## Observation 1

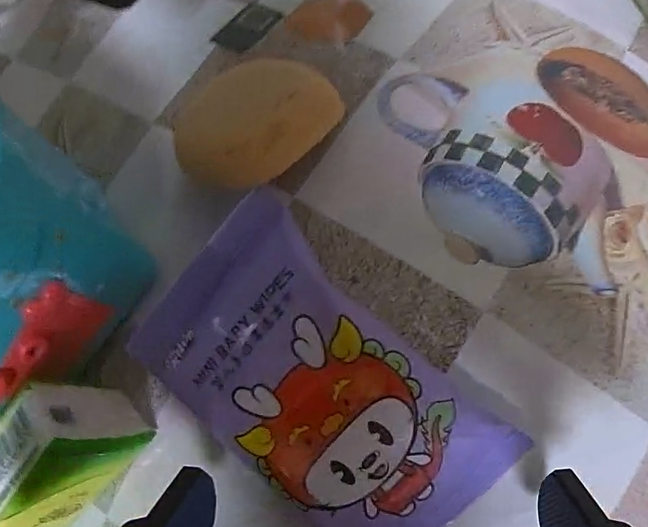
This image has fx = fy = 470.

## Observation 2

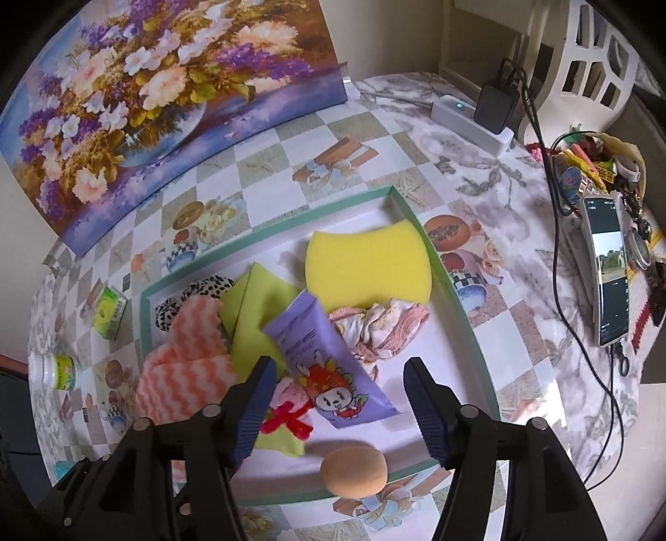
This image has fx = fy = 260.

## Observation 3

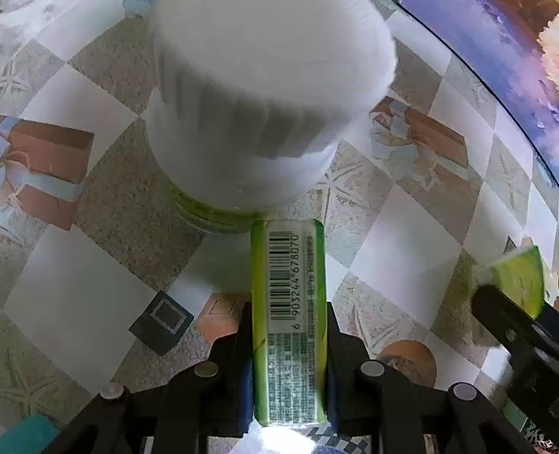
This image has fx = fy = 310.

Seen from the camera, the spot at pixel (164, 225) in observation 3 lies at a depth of 5.2 inches.
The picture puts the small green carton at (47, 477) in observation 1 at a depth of 3.7 inches.
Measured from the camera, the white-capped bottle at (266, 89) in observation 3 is 1.7 inches away.
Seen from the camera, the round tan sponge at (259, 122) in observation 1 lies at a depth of 4.8 inches.
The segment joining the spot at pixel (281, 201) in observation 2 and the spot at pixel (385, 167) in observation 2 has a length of 4.9 inches.
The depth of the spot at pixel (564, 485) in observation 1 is 3.4 inches.
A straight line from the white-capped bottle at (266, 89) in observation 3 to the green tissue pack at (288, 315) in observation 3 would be 2.4 inches long.
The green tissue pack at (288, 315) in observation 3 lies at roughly 3.3 inches from the camera.
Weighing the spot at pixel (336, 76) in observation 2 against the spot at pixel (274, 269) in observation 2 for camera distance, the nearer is the spot at pixel (274, 269) in observation 2.
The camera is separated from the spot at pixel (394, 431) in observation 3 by 2.1 inches.
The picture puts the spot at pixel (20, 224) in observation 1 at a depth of 3.2 inches.
